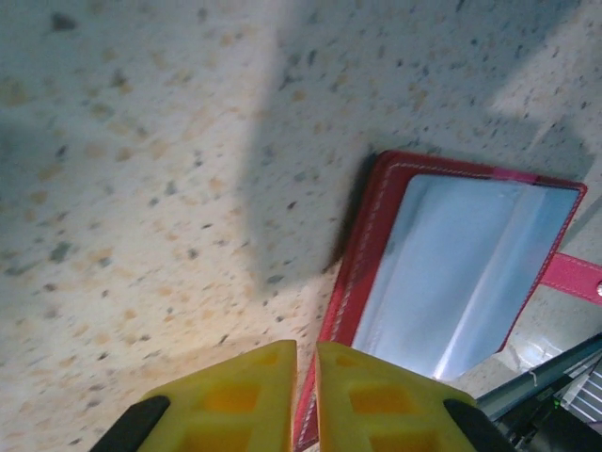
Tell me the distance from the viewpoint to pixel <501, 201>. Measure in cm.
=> 12.9 centimeters
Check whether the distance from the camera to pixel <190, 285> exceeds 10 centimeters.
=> Nope
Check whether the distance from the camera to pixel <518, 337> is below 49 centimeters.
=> Yep
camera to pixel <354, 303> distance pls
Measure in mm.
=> 104 millimeters
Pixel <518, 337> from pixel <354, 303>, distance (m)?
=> 0.214 meters
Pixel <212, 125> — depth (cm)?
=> 6.7 centimeters
